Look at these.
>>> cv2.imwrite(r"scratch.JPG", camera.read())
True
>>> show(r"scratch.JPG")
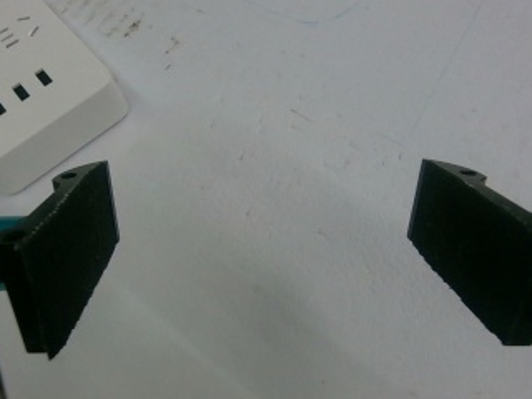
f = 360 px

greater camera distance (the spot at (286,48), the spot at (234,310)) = spot at (286,48)
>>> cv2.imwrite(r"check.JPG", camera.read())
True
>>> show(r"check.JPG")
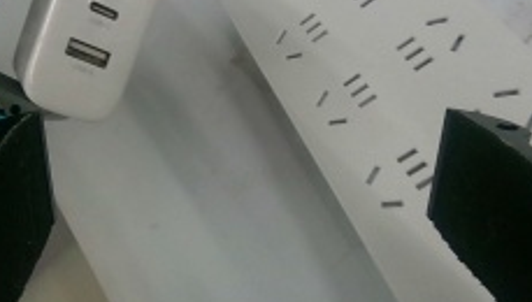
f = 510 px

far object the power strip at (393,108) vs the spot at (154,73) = spot at (154,73)
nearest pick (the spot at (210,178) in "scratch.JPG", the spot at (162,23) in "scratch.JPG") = spot at (210,178) in "scratch.JPG"
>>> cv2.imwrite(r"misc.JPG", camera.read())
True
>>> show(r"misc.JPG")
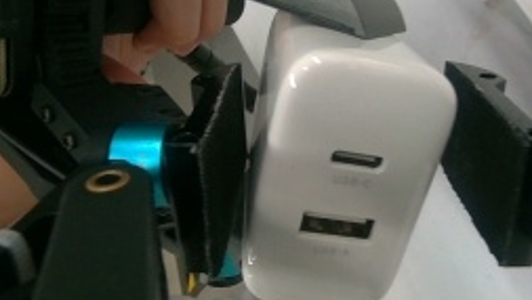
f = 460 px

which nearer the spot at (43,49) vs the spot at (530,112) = spot at (43,49)
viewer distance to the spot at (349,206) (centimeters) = 7.6
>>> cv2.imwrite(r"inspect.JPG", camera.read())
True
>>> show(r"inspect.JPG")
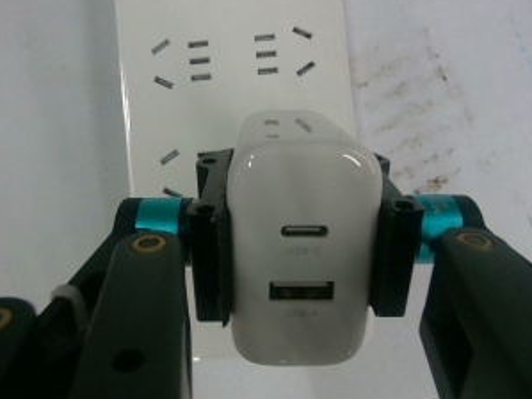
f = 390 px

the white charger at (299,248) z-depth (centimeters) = 8.7
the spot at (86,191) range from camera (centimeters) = 17.3
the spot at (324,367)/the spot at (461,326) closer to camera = spot at (461,326)
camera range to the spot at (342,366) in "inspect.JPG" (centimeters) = 17.2
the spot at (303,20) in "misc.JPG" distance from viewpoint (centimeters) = 8.3
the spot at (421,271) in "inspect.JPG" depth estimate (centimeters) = 17.4
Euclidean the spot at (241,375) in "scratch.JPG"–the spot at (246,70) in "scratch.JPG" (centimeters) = 17.1
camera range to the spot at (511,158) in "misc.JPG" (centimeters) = 7.5
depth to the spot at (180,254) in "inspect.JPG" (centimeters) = 7.3
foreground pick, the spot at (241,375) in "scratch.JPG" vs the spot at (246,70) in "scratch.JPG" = spot at (241,375) in "scratch.JPG"
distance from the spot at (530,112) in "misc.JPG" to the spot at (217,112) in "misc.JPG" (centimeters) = 14.9
